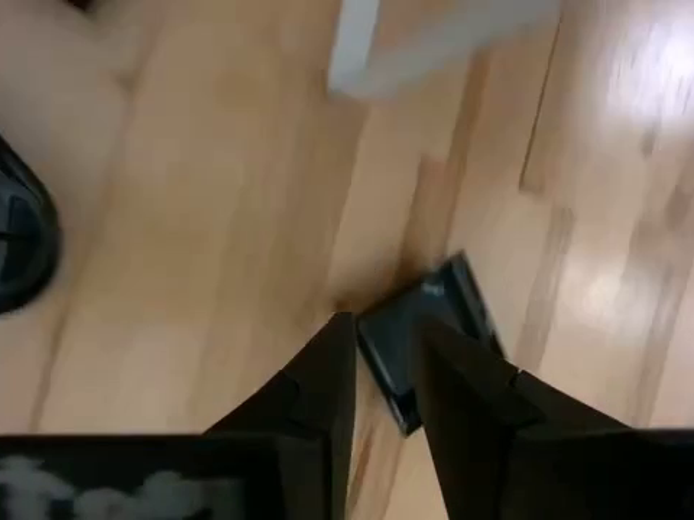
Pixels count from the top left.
Distance of pixel 395,257 from camera < 0.09 m? Write 1 for yes and 0 for no.
0

Distance of pixel 662,181 from camera < 0.6 m? Write 1 for yes and 0 for no.
1

Distance of pixel 281,171 from camera < 0.11 m? Write 1 for yes and 0 for no.
0

